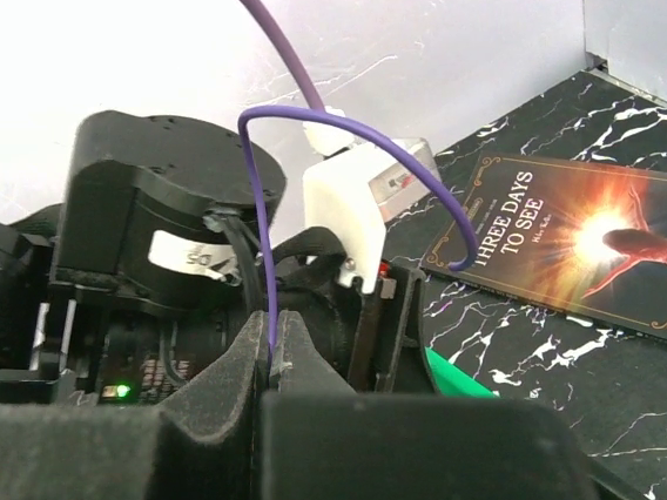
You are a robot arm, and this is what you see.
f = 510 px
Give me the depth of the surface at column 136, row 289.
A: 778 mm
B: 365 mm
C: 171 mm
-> C: 171 mm
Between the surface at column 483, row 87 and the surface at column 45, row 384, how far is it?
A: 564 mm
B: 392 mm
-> A: 564 mm
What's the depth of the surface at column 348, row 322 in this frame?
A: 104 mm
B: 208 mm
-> B: 208 mm
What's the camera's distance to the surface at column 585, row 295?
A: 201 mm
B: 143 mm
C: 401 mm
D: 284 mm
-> C: 401 mm
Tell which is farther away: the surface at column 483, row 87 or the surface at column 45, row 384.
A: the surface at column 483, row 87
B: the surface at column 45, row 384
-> A: the surface at column 483, row 87
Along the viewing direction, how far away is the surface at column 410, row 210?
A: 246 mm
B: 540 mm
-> B: 540 mm
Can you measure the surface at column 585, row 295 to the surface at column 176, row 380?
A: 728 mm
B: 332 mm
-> B: 332 mm
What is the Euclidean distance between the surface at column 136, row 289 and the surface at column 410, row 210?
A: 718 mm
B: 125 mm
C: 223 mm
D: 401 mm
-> D: 401 mm
